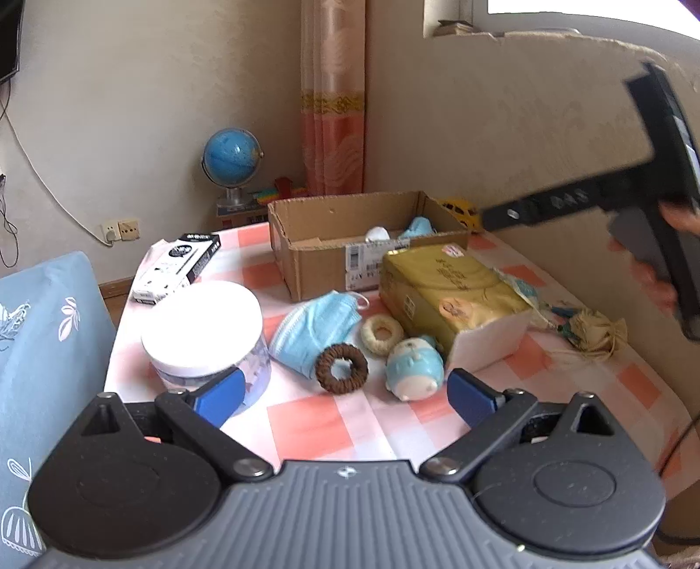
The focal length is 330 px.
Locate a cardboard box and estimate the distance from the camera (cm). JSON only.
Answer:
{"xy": [315, 258], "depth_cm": 32.8}

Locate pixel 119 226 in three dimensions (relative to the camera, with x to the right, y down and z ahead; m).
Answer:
(-0.938, -0.280, 1.092)

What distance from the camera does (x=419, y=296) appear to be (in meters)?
0.28

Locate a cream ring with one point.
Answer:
(382, 334)

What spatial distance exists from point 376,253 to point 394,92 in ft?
1.95

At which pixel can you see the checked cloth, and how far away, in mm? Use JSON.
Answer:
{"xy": [333, 420], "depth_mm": 240}

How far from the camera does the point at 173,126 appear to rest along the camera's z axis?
98.1 cm

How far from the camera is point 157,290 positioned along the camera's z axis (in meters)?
0.34

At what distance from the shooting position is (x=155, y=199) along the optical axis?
110.6cm

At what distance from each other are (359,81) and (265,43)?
48.9 cm

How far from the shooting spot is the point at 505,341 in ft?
0.89

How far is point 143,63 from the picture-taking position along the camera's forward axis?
783 mm

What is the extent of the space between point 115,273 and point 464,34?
4.940 feet

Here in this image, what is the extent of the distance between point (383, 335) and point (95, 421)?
0.27 meters

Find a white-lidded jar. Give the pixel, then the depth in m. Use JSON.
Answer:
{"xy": [204, 335], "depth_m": 0.218}

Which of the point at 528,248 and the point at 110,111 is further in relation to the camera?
the point at 110,111

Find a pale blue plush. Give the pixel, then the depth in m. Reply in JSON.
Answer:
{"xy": [414, 367], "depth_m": 0.232}

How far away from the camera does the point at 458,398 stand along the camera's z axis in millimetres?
123

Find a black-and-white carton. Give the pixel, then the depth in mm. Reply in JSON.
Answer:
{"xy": [180, 267], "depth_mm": 385}

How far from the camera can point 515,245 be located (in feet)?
1.59

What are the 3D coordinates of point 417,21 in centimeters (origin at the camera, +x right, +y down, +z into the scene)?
(15.9, -61.1, 52.4)

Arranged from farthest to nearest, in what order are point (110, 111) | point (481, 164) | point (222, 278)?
1. point (110, 111)
2. point (481, 164)
3. point (222, 278)

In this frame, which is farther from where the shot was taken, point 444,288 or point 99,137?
point 99,137
